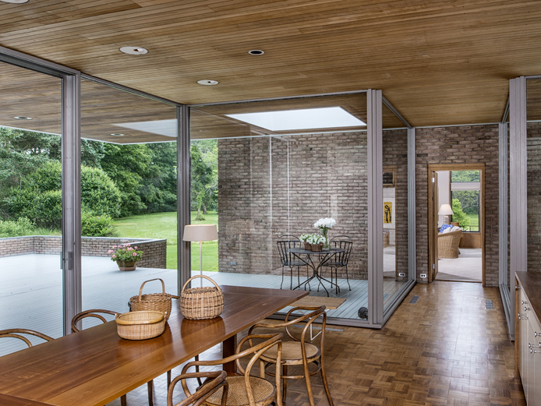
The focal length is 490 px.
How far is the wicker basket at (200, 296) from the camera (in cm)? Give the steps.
Edge pixels: (201, 274), (201, 319)
True span: about 27.7 cm
Apparent span = 319 - 274 = 45 px
Distance from the camera = focal length * true span / apparent span = 490 * 27.7 / 45 = 301.6 cm
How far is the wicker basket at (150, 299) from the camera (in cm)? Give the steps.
Edge pixels: (129, 298), (171, 309)
True span: about 26.6 cm
Apparent span = sqrt((171 - 129)^2 + (309 - 298)^2) = 43 px
Distance from the camera = focal length * true span / apparent span = 490 * 26.6 / 43 = 303.1 cm
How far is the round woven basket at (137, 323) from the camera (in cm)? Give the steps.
Edge pixels: (116, 326), (165, 323)
True span: about 25.9 cm
Apparent span = sqrt((165 - 116)^2 + (326 - 323)^2) = 49 px
Distance from the camera = focal length * true span / apparent span = 490 * 25.9 / 49 = 259.0 cm
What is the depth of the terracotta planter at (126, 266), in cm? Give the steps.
Edge pixels: (116, 262), (136, 262)
True span: about 22.3 cm
Apparent span = 136 - 116 = 20 px
Distance from the camera = focal length * true span / apparent span = 490 * 22.3 / 20 = 546.4 cm
